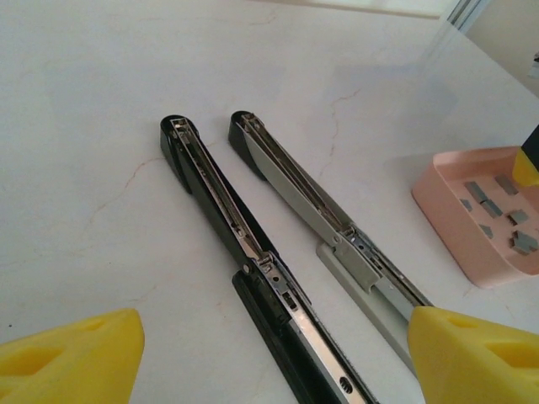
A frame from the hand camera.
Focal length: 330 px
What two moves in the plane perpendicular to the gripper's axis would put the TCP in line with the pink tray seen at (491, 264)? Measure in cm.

Right 17.8 cm and down 9.0 cm

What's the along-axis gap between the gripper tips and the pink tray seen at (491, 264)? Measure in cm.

15.1 cm

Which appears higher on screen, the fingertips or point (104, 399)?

The fingertips

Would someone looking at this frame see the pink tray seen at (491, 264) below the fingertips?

No

